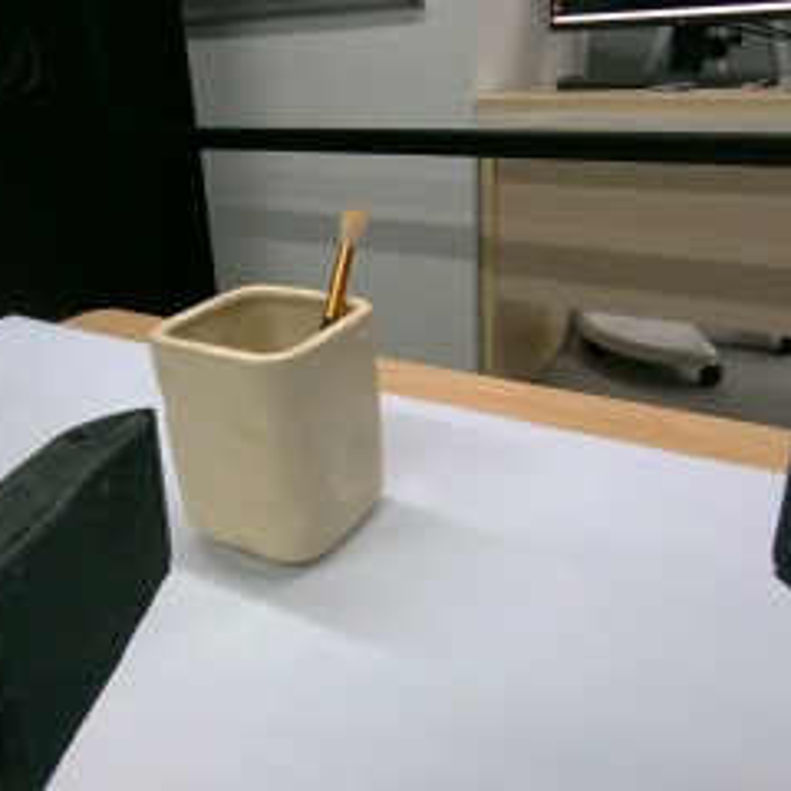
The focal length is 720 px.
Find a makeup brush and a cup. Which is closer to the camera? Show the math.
Makeup brush: at (351, 222), depth ≈ 33.4 cm
Cup: at (268, 380), depth ≈ 28.0 cm
Depths: 28.0 < 33.4
Closer: cup
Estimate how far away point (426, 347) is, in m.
1.72
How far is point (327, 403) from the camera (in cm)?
30.3
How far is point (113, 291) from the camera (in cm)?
168.9
